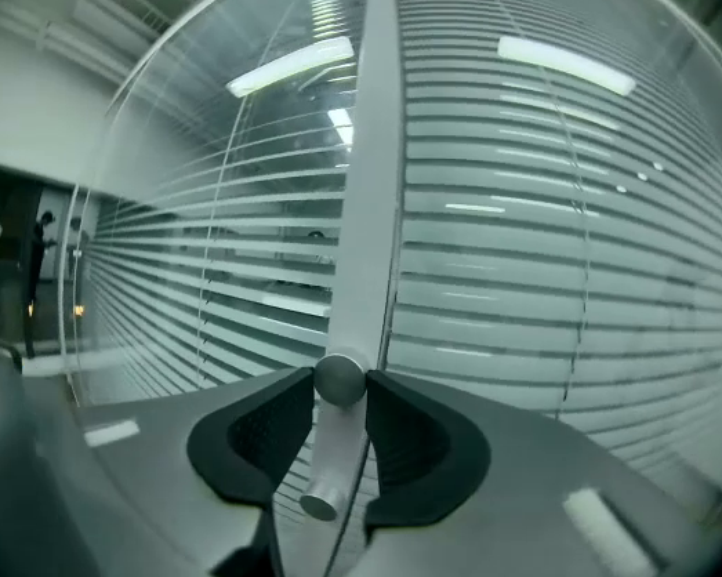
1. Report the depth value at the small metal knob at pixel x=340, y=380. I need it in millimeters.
110 millimetres
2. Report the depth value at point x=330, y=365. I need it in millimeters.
111 millimetres
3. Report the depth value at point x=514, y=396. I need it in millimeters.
130 millimetres
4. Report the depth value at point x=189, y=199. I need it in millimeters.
218 millimetres
